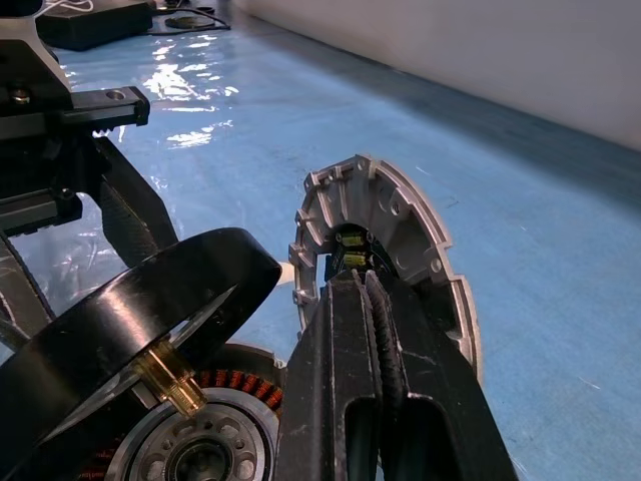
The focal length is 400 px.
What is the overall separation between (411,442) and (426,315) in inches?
0.92

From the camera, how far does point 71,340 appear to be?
0.071 meters

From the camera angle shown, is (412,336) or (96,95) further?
(96,95)

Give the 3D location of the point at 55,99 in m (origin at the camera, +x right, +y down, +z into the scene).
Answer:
(-0.080, -0.044, 0.119)

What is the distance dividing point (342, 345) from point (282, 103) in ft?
1.574

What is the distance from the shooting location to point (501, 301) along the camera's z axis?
232 millimetres

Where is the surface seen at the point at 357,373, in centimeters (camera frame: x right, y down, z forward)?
(0.6, 2.1, 6.3)

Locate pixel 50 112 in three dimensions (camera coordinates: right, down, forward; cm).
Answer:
(-8.2, -4.1, 12.0)

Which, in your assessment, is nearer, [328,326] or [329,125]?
[328,326]

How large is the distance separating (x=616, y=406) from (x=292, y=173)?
27.3cm

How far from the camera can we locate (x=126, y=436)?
0.446 ft

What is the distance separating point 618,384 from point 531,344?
4.1cm

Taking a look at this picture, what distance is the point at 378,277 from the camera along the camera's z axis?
8.6 cm

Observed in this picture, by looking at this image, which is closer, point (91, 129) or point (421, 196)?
point (421, 196)

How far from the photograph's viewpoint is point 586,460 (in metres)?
0.162

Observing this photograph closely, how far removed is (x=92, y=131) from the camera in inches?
5.27

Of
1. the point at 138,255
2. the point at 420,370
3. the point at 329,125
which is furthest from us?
the point at 329,125

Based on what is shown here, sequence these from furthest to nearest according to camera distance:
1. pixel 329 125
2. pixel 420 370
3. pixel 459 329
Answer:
pixel 329 125 → pixel 459 329 → pixel 420 370

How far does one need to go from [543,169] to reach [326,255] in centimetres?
33.2

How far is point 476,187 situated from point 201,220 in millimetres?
237

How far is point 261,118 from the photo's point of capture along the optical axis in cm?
45.8

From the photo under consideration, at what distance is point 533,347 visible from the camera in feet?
0.676

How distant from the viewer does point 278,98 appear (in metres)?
0.516
